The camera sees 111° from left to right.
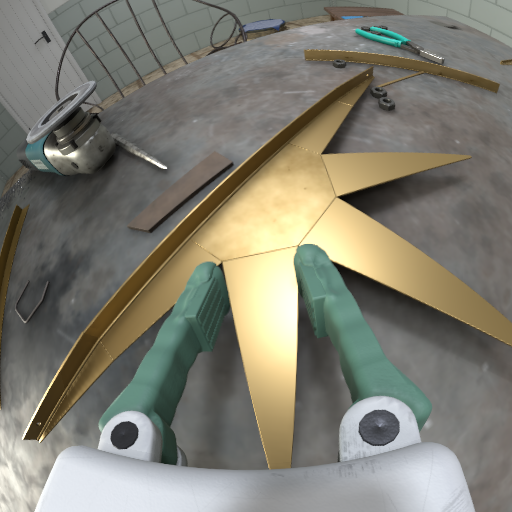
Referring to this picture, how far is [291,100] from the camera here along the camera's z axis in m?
0.256

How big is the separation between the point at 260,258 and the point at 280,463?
0.342 feet

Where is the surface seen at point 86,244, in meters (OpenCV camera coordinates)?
(-0.166, -0.011, 0.221)

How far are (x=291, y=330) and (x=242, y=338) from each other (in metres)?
0.024

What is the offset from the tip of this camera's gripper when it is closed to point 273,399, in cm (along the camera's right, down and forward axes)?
(0.5, 5.1, -3.1)

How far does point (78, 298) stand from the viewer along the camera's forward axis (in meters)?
0.194

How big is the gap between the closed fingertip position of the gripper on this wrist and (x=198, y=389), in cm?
7.8

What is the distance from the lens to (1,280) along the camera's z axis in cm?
23.6

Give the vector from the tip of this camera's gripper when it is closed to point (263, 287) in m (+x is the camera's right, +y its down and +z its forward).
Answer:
(0.001, 0.004, 0.000)

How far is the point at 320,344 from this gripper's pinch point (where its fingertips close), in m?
0.052

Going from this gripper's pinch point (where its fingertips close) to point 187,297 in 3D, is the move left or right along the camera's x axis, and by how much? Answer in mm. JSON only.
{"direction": "left", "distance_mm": 33}

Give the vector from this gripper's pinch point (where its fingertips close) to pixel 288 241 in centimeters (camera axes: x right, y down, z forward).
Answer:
(1.6, -2.0, 1.2)

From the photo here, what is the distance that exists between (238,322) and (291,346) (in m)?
0.029

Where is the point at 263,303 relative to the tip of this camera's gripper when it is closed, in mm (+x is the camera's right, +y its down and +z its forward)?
(1, 12, -5)

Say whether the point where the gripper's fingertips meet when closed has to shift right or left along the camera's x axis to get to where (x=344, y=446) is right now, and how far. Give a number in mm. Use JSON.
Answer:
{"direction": "right", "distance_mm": 16}

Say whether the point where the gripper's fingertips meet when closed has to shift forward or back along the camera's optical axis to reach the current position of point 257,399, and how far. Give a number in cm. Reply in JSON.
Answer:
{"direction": "back", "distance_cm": 3.0}

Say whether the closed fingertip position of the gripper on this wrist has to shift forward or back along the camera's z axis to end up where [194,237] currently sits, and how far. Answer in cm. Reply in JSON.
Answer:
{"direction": "forward", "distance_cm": 2.6}

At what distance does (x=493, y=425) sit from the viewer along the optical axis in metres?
0.089

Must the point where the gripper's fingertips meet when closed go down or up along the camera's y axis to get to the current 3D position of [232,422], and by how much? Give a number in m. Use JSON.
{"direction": "down", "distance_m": 0.083}

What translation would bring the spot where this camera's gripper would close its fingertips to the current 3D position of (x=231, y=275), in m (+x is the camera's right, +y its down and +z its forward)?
(-0.016, -0.001, 0.007)
